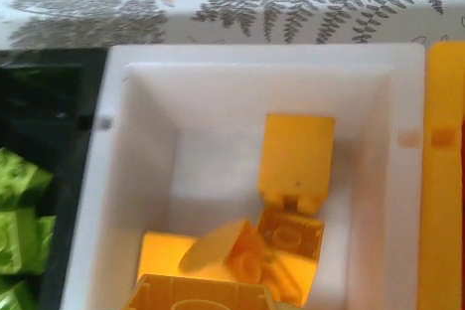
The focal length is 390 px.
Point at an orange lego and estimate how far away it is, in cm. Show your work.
Position in the image: (294, 180)
Edge pixels: (291, 209), (300, 116)
Size in pixels = √((300 − 291)² + (209 − 116)²) = 93 px
Physical size ≈ 4.5 cm
Depth = focal length × physical size / size in pixels = 390 × 4.5 / 93 = 18.9 cm
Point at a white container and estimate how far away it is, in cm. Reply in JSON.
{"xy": [183, 108], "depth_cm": 19.6}
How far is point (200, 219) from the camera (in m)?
0.218
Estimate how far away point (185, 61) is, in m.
0.154
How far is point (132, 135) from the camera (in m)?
0.169
